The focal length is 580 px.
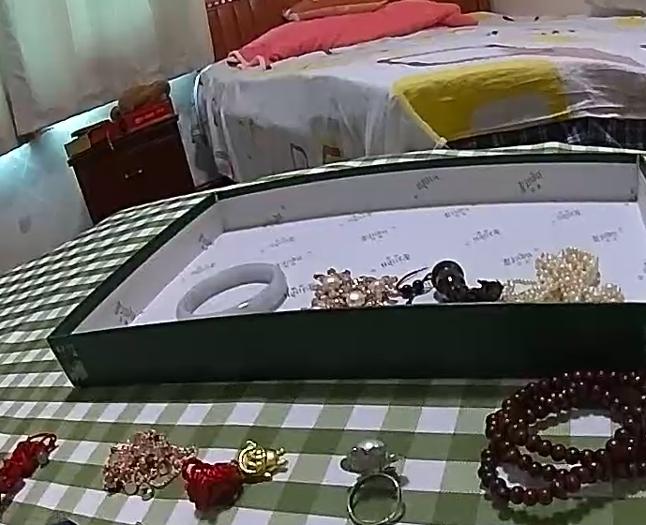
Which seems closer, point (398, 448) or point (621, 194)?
point (398, 448)

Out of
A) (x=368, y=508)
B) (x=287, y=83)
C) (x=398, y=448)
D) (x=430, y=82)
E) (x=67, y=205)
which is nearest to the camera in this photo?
(x=368, y=508)

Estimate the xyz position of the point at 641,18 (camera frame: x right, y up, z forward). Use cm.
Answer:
(102.3, 95.5, 170.6)

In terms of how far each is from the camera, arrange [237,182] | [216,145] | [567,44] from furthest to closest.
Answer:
[216,145]
[237,182]
[567,44]

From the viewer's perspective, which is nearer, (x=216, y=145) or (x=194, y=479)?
(x=194, y=479)

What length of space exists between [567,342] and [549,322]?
1.1 centimetres

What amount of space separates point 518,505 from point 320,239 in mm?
266

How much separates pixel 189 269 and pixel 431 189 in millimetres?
182

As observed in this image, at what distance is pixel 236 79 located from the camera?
5.538ft

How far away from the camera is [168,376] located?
281mm

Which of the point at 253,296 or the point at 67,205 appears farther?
the point at 67,205

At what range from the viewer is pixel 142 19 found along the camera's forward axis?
7.493ft

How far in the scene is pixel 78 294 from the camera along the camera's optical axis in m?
0.463

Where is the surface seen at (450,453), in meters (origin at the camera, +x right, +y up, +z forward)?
(0.044, -0.066, 0.188)

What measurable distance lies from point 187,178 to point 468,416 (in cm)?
222.2

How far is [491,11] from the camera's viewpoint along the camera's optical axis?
2737mm

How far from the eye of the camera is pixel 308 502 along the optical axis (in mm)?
185

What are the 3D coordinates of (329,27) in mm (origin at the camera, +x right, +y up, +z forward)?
(-25, 931, 2143)

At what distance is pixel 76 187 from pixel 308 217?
2.352 metres

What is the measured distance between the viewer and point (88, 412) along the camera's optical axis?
28.7 centimetres

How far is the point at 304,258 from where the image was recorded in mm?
379

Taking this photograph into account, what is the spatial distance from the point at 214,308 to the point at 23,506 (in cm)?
16.0

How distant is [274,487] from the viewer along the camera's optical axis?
0.197 metres
